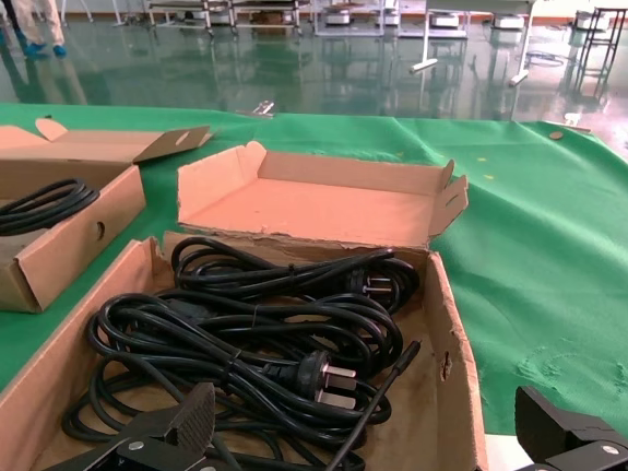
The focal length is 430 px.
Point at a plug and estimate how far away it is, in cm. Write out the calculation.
Position in the image: (309, 377)
Opposite edges: (303, 397), (326, 352)
Size in pixels = √((326 − 303)² + (397 − 352)²) = 51 px
Real size ≈ 2.8 cm
Distance = focal length × real size / size in pixels = 430 × 2.8 / 51 = 23.6 cm
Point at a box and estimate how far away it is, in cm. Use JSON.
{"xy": [42, 261], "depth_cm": 34.0}
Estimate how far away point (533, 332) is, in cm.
32.6
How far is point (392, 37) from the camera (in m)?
4.53
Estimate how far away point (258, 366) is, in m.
0.27
